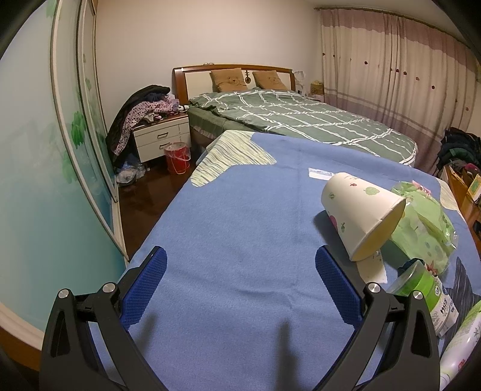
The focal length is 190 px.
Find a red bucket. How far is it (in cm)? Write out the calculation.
Position in the image: (178, 156)
Edges: (166, 161), (190, 155)
Size in the image = √((190 - 166)² + (161 - 155)²) = 25 px
True size ≈ 23.9 cm
Depth = focal length × true size / size in the image = 190 × 23.9 / 25 = 181.6 cm
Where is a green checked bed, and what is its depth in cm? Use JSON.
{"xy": [301, 120], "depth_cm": 125.6}
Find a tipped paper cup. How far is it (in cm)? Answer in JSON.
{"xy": [361, 210], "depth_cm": 15.1}
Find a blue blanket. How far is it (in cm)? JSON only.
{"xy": [234, 229], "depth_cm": 20.0}
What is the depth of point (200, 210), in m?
0.221
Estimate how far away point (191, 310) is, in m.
0.128
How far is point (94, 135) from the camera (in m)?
0.994
